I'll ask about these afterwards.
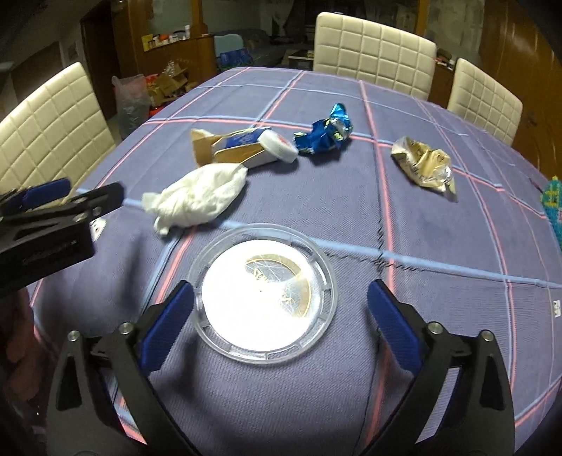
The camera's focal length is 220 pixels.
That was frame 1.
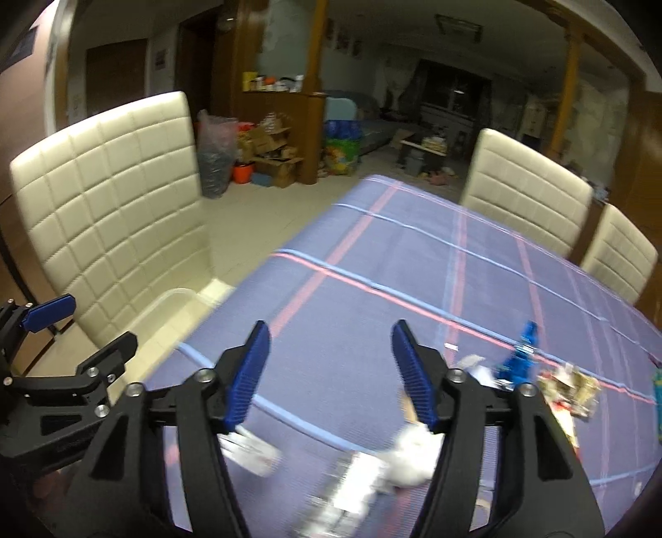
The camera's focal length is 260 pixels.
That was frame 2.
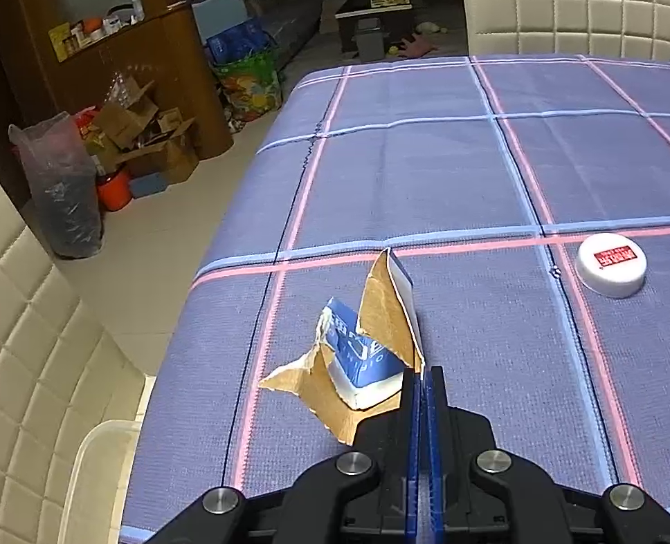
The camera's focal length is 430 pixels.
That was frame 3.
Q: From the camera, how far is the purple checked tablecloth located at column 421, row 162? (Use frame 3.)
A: approximately 308 mm
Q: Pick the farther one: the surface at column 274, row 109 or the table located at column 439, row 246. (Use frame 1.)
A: the surface at column 274, row 109
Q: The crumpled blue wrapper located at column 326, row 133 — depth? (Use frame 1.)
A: approximately 190 mm
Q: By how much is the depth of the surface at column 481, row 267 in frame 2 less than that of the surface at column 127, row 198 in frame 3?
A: 1792 mm
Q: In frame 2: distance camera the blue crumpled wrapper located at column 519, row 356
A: approximately 199 mm
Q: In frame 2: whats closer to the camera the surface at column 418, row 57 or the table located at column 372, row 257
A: the table located at column 372, row 257
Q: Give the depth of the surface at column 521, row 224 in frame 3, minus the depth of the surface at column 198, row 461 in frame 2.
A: 197 mm
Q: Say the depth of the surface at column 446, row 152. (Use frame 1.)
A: approximately 254 mm
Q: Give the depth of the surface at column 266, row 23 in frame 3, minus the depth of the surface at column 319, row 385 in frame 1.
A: 3219 mm
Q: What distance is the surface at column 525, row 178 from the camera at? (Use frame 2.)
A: approximately 497 mm
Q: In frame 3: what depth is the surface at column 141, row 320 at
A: approximately 1463 mm
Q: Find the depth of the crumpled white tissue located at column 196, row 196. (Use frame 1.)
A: approximately 145 mm
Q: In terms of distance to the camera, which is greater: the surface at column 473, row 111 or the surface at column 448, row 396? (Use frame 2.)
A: the surface at column 473, row 111
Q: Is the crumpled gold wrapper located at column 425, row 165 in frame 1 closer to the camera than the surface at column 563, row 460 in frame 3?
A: no
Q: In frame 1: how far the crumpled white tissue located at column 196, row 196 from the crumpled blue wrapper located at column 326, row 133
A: approximately 131 mm
